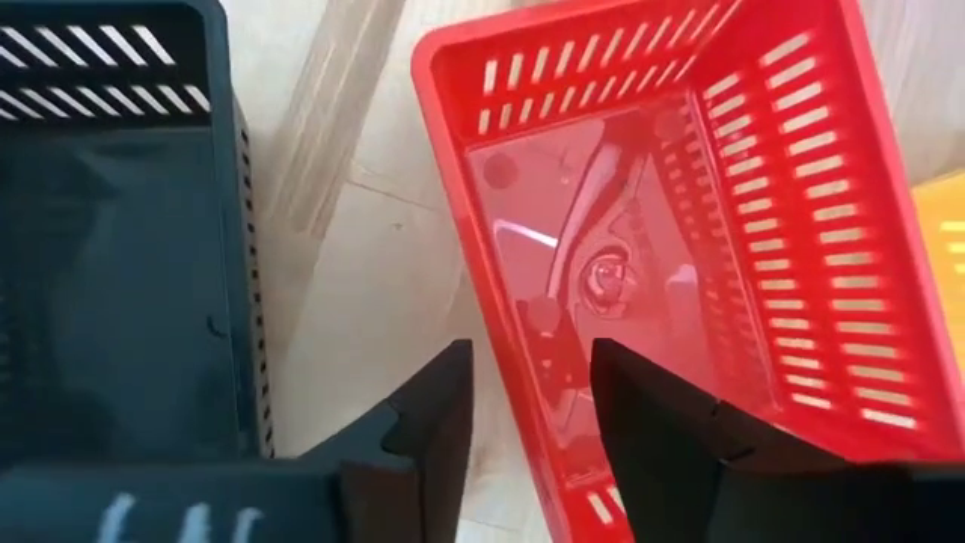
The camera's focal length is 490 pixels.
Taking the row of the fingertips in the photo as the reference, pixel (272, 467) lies below it.
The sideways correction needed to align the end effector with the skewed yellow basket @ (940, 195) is 6.6 inches right.
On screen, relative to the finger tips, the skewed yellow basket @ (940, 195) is higher.
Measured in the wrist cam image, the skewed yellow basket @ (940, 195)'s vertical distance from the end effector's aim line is 0.7 inches up.
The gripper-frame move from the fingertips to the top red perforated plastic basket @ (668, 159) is 2.2 inches right, 1.3 inches up and 3.4 inches forward.
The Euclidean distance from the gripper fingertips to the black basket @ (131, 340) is 5.2 inches.
